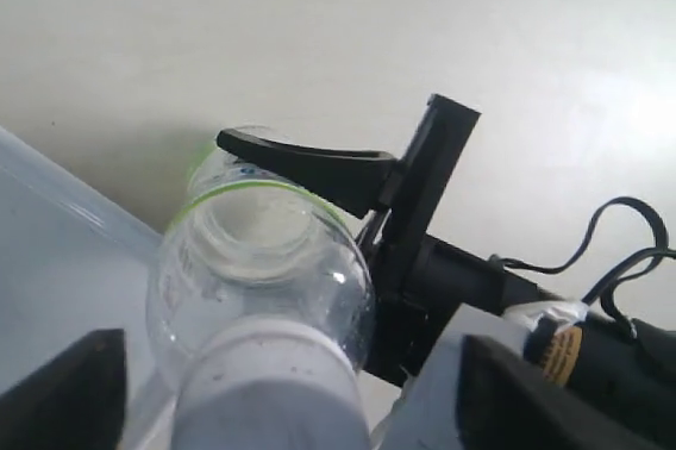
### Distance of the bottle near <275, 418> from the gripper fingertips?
18 mm

